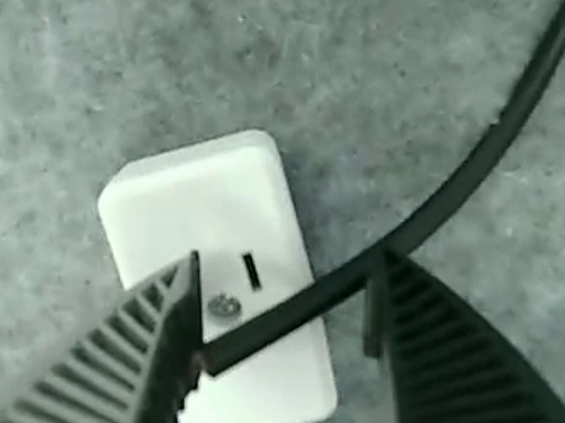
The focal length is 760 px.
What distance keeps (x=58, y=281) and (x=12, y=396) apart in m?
0.044

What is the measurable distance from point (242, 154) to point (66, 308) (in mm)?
44

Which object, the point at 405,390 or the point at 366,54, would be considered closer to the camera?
the point at 405,390

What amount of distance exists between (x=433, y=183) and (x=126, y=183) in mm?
54

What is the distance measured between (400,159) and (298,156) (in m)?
0.018

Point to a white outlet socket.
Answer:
(219, 276)

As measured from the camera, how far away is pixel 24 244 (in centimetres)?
13.2

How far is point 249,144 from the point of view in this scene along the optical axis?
0.398 feet

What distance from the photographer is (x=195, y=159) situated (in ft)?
0.398

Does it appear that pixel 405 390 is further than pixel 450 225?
No

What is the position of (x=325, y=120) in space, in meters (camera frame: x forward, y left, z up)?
(0.131, -0.007, 0.016)

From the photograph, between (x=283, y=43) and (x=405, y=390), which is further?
(x=283, y=43)

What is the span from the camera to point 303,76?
12.9cm

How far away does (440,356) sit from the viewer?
0.325 ft

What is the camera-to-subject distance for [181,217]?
12.2 cm

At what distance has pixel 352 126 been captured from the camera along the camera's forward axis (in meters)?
0.132

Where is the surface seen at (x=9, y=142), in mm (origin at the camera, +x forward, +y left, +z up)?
(128, 46, 12)

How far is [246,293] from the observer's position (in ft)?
0.414
